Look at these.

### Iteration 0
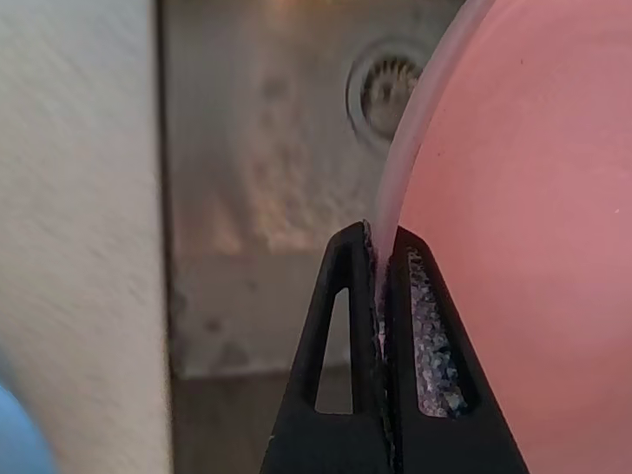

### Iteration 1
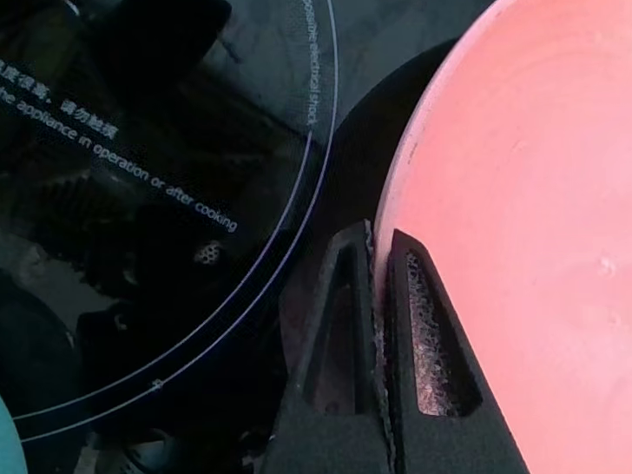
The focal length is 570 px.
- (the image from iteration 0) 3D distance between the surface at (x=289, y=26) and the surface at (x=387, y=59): 4.0 in.
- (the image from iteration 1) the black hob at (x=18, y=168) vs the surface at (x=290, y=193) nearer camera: The black hob at (x=18, y=168).
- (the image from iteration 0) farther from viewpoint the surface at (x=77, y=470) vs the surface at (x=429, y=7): The surface at (x=429, y=7).
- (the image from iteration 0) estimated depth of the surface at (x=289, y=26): 20.7 in.
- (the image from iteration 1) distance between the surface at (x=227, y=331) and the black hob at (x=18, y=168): 2.7 in.
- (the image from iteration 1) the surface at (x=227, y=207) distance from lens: 6.4 in.
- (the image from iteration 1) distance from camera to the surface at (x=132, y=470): 5.8 in.
